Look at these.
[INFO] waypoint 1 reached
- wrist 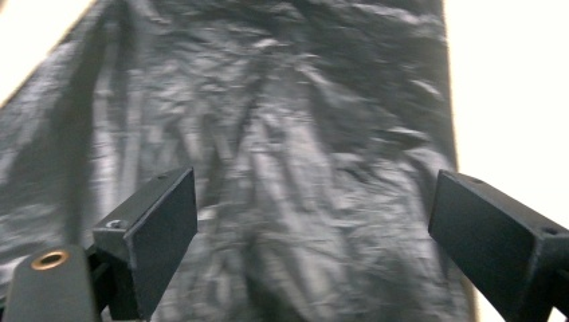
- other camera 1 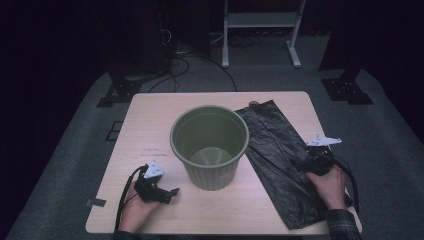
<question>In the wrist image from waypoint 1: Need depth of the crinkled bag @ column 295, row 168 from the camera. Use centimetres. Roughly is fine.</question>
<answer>14</answer>
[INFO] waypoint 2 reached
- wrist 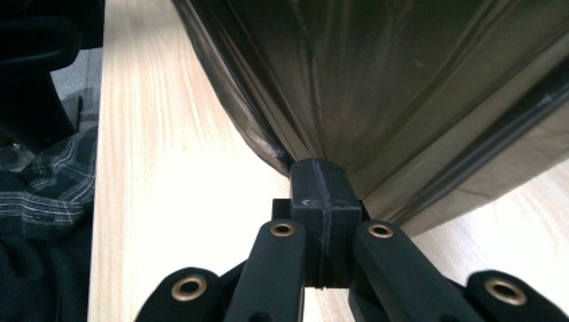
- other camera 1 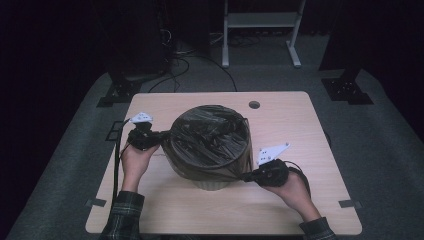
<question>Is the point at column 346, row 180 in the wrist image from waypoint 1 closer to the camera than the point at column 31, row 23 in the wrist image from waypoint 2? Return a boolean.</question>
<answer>true</answer>
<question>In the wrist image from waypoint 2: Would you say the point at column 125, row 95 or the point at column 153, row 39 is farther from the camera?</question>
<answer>point at column 153, row 39</answer>
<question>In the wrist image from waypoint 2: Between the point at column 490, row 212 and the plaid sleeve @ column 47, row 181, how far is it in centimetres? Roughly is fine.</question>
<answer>40</answer>
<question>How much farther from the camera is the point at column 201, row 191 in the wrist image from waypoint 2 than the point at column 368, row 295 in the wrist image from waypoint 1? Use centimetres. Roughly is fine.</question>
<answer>8</answer>
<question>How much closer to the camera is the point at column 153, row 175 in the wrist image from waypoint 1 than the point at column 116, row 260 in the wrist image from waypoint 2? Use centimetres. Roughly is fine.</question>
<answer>5</answer>
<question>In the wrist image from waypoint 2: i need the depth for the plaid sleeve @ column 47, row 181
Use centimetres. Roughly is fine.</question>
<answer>31</answer>
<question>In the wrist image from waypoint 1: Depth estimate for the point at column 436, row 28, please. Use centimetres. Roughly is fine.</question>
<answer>19</answer>
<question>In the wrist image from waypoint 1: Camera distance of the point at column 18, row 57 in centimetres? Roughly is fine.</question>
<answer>16</answer>
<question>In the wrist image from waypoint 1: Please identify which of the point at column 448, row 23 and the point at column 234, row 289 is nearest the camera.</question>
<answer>point at column 234, row 289</answer>
